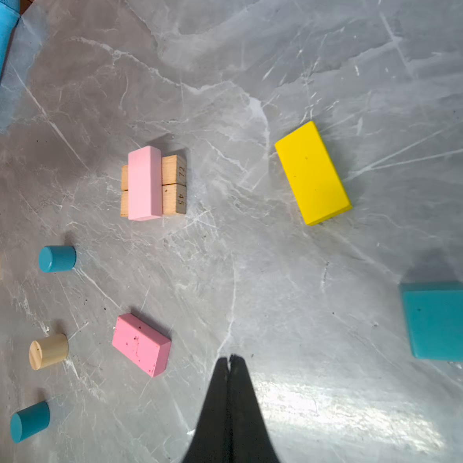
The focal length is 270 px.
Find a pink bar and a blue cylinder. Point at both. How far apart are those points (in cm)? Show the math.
Pink bar: at (145, 347), depth: about 23.9 cm
Blue cylinder: at (30, 421), depth: about 31.7 cm
Offset across the image: about 20.1 cm
Depth offset = 31.7 - 23.9 = 7.8 cm
Distance = sqrt(offset across the image^2 + depth offset^2) = sqrt(20.1^2 + 7.8^2) = 21.6 cm
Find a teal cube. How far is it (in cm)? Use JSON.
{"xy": [442, 306], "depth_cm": 12.5}
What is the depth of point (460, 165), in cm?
15.0
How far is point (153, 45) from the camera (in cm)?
28.8
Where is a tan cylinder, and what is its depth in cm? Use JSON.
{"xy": [48, 350], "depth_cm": 30.6}
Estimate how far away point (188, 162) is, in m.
0.251
